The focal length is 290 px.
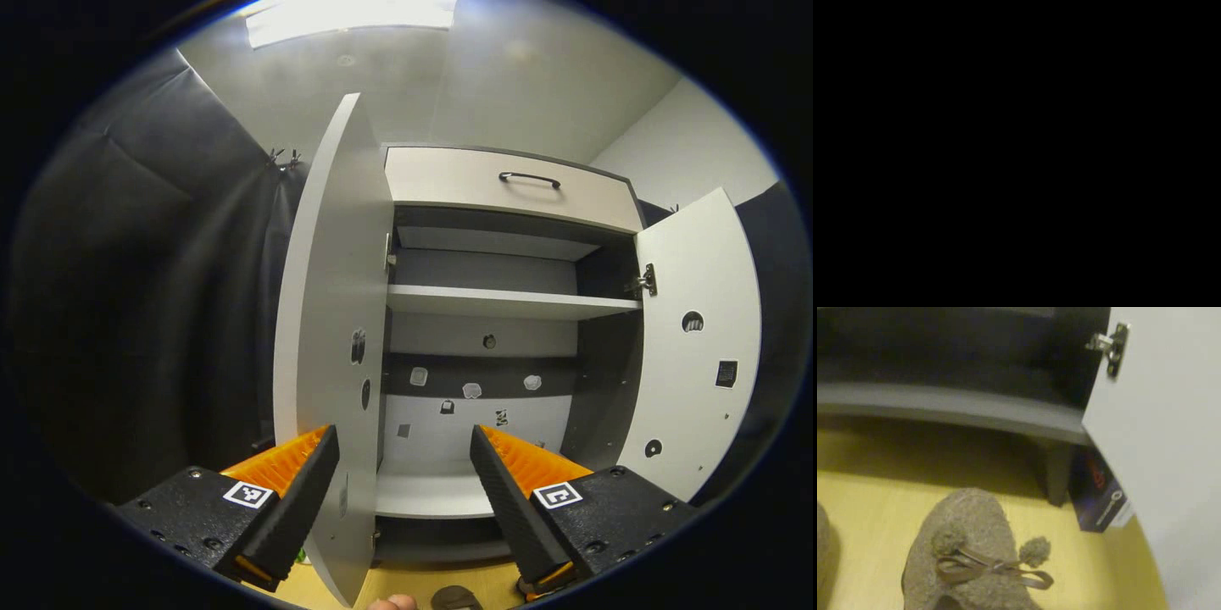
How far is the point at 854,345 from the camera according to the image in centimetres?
48.3

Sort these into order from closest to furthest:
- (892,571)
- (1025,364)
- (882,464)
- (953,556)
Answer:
(953,556)
(892,571)
(882,464)
(1025,364)

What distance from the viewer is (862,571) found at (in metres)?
0.21

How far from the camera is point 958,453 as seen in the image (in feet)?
1.39

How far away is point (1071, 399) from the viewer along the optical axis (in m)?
0.40

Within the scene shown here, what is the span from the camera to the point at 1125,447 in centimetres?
22.8

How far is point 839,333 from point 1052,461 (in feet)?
1.66

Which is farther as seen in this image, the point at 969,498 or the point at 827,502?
the point at 827,502

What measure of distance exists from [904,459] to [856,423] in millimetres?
151

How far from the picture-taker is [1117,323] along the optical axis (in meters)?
0.24

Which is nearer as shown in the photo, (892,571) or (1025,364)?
(892,571)

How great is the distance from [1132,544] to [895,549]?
0.30 metres

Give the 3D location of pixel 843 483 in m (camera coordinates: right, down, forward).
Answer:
(-0.215, 0.032, 0.304)

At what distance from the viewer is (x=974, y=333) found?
52.5 centimetres

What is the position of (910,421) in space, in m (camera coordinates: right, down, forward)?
(-0.188, -0.080, 0.480)

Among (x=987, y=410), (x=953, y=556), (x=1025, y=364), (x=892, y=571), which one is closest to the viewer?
(x=953, y=556)

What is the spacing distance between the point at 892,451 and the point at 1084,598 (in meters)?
0.34

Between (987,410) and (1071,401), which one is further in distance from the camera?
(1071,401)

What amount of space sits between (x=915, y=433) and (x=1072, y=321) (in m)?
0.34

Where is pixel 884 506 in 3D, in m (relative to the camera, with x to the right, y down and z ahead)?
(-0.151, 0.061, 0.291)

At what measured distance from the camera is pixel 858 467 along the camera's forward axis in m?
0.34

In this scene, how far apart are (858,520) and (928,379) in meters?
0.22

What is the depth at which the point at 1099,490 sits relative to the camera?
332 mm
